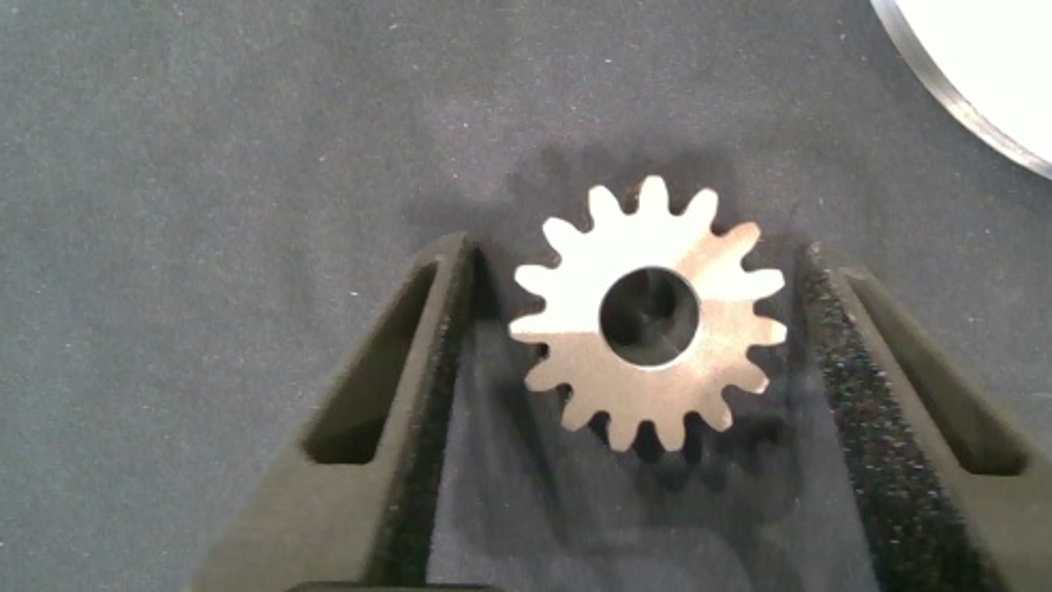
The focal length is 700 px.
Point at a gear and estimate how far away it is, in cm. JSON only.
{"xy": [648, 325], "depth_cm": 12.6}
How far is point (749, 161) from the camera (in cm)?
12.8
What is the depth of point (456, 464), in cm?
13.0
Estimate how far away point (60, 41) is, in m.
0.120
